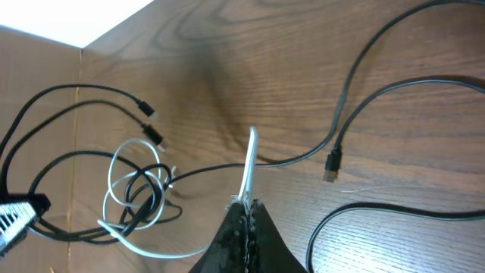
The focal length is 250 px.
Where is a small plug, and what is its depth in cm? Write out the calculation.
Position in the image: (332, 165)
Opposite edges: (330, 182), (335, 149)
Apparent span = sqrt((335 - 330)^2 + (182 - 149)^2) = 33 px
True span ≈ 3.7 cm
Depth = focal length * true span / apparent span = 250 * 3.7 / 33 = 28.0 cm
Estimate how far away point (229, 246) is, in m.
0.061
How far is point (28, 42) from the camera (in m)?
0.783
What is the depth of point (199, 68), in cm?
43.4
